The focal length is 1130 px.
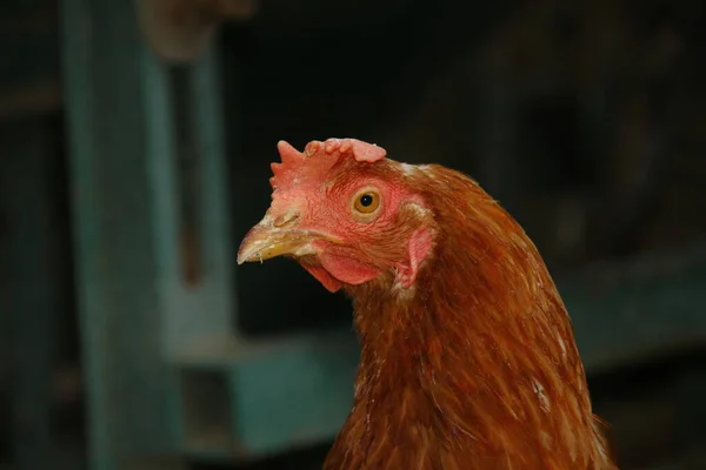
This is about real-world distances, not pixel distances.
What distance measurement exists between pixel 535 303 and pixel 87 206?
6.06ft

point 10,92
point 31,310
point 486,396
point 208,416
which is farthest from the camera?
point 31,310

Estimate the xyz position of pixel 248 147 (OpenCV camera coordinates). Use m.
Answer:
(-0.45, -0.38, 4.86)

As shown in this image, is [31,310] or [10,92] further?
[31,310]

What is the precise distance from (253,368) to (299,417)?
0.24 metres

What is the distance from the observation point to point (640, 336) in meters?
4.05

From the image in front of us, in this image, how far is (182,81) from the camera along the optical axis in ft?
10.2

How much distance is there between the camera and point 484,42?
5.17m

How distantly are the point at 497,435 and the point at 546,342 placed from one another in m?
0.15

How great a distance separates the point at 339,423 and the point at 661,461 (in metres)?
2.87

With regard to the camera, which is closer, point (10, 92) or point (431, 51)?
point (10, 92)

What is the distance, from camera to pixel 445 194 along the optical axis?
5.38ft

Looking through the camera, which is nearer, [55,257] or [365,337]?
[365,337]

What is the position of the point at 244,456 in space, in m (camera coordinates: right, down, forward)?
(-0.29, 0.58, 2.97)

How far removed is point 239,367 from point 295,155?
1360 millimetres

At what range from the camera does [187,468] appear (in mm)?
3195

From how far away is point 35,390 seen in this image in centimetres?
489

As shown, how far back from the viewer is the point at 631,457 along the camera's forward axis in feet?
18.0

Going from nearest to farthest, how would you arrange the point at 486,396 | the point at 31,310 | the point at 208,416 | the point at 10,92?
the point at 486,396 < the point at 208,416 < the point at 10,92 < the point at 31,310

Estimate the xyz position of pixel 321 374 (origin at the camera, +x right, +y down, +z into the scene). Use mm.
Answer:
(-87, 390, 3164)

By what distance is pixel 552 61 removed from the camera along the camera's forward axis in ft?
16.9

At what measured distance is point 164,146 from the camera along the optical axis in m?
3.04

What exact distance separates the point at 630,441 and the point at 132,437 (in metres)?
3.24
